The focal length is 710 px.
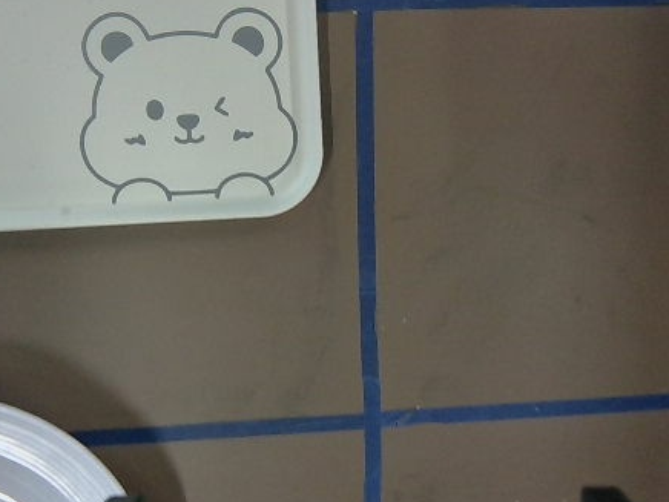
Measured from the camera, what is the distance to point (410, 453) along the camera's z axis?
0.424 metres

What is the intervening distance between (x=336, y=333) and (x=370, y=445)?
0.071 m

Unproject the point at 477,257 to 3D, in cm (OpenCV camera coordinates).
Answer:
(8.3, 0.4, 41.2)

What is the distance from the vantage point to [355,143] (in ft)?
1.294

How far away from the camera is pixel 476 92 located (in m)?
0.398

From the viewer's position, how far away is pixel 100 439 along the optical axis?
15.78 inches

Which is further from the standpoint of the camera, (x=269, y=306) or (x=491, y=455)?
(x=491, y=455)

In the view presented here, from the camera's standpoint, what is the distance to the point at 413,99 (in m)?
0.395

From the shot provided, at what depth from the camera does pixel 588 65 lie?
404 millimetres

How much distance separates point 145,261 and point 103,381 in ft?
0.237

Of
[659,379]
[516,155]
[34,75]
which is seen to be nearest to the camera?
[34,75]

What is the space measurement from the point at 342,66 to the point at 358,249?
0.333 feet

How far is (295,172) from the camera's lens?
39.0 centimetres

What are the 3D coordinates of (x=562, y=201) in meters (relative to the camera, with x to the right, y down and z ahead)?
(0.131, -0.028, 0.413)

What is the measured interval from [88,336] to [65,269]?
40 mm

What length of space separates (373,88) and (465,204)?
84 mm

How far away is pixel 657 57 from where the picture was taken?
40.8 centimetres

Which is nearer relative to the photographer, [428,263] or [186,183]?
[186,183]

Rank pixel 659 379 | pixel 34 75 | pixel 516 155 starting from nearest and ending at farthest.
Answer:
pixel 34 75 < pixel 516 155 < pixel 659 379

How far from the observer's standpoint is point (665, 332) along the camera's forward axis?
0.433 m

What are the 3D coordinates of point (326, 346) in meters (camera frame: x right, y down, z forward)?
(-0.005, 0.055, 0.409)

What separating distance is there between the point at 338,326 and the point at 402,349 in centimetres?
4.0

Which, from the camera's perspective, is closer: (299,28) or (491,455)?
(299,28)
